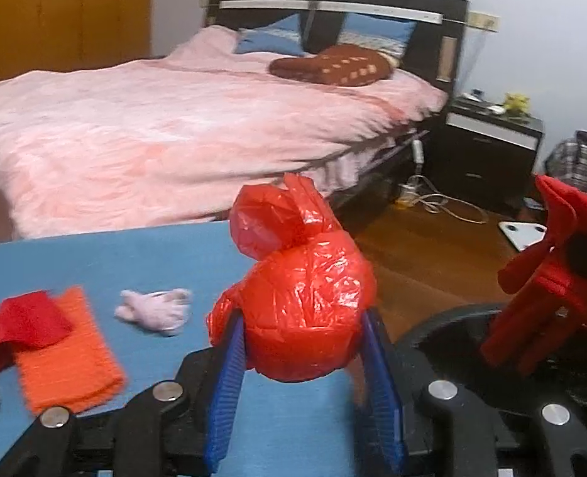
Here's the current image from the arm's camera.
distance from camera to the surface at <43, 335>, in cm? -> The depth is 29.8cm.
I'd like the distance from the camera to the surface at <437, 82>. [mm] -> I'd say 1904mm.
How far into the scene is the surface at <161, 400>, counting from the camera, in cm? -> Its depth is about 7.3cm.
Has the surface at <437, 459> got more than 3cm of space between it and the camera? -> yes
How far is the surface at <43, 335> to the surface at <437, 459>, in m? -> Roughly 0.355m in a straight line.
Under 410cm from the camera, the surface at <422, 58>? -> yes
